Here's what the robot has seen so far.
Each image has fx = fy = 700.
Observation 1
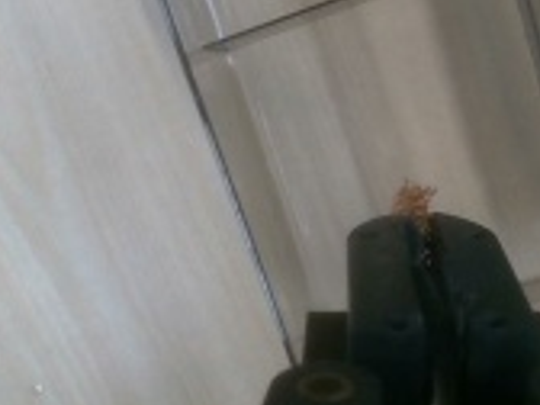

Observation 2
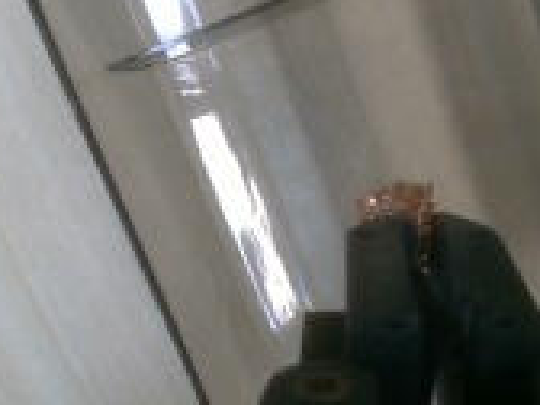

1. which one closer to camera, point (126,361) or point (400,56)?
Point (400,56)
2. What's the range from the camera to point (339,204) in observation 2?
About 15.8 cm
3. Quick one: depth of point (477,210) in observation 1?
About 19.0 cm
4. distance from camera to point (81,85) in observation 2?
About 16.2 cm
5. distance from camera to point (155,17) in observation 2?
About 15.6 cm
